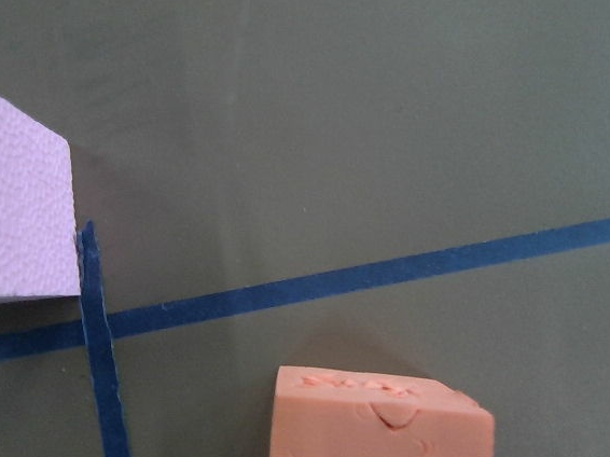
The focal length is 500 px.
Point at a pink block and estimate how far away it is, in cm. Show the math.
Location: (26, 223)
Edges: (28, 116), (28, 299)
Span in pixels = 299 - 116 = 183 px
Physical span ≈ 6.0 cm
Depth = focal length * physical span / span in pixels = 500 * 6.0 / 183 = 16.4 cm
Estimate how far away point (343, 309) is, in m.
0.20
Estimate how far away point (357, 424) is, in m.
0.14
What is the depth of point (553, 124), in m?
0.21
